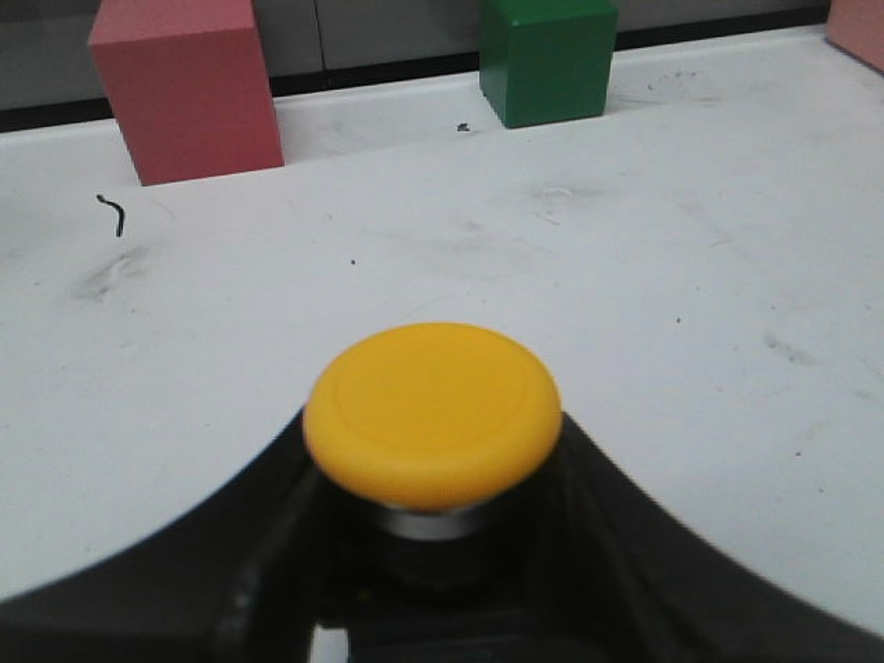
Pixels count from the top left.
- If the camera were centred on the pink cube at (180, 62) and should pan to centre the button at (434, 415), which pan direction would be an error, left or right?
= left
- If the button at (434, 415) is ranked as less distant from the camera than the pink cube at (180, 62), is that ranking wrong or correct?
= correct
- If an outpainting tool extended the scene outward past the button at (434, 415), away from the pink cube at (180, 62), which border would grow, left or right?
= right
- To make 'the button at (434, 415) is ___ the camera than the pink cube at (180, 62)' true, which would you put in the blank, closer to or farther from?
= closer to
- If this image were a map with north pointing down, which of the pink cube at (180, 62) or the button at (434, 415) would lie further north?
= the button
